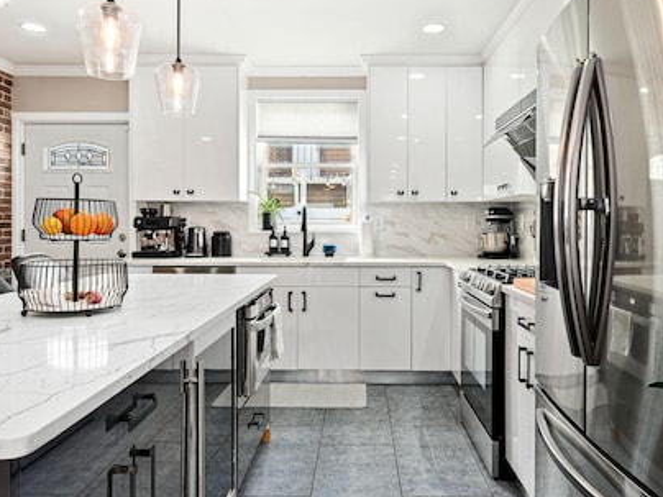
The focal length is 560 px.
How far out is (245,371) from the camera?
85.5 inches

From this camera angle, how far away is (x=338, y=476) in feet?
8.37

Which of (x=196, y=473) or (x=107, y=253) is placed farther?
(x=107, y=253)

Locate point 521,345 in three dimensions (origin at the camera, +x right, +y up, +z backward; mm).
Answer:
(776, -396, -2249)

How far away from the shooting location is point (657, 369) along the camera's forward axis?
1022mm

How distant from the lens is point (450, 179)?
172 inches

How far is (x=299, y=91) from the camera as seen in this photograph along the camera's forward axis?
4.72 meters

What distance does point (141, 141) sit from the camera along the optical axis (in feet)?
14.7

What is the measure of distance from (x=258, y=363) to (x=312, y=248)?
241cm

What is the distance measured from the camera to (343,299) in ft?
13.4

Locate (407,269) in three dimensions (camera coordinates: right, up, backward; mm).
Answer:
(564, -157, -4070)

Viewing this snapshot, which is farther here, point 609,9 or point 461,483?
point 461,483

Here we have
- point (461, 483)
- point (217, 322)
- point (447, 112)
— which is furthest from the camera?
point (447, 112)

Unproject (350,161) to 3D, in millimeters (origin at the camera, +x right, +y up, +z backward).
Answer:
(168, 750, -4797)

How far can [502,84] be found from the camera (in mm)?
3760

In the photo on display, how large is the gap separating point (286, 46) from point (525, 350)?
3.01m

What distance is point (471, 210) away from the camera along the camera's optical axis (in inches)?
183

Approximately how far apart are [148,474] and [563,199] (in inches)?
44.2

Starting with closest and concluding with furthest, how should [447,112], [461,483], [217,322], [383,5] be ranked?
[217,322] < [461,483] < [383,5] < [447,112]

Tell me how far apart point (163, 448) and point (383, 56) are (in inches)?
146

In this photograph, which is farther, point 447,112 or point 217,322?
point 447,112

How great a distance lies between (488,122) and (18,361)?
149 inches

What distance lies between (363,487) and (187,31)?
3.18m
